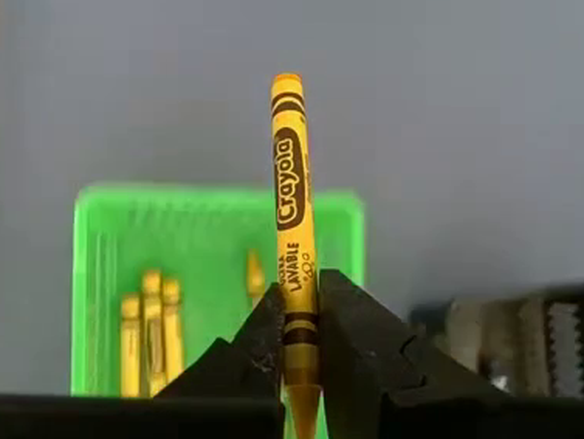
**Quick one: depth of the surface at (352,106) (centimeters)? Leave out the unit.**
27.7

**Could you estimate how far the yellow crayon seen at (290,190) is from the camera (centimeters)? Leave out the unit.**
10.6

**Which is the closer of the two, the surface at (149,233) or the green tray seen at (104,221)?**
green tray seen at (104,221)

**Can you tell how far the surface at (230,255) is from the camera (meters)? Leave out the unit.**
0.251

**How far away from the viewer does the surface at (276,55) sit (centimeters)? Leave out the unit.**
26.1

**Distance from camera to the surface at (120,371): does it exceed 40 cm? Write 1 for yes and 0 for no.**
0

